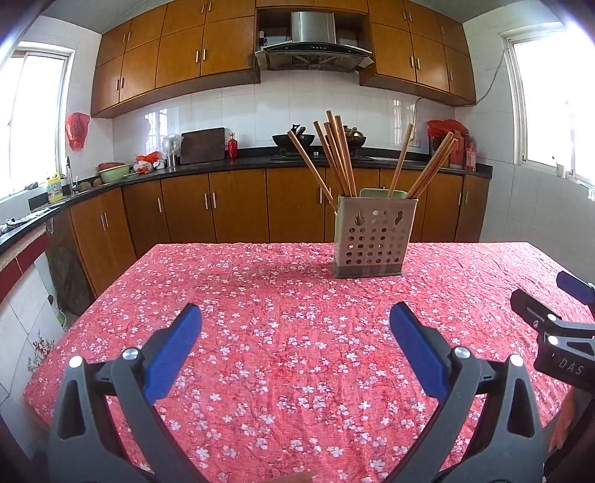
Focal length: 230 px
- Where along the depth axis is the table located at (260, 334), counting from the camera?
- approx. 27.0 centimetres
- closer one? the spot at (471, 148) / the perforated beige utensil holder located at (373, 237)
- the perforated beige utensil holder located at (373, 237)
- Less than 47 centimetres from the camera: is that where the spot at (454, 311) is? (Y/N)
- Y
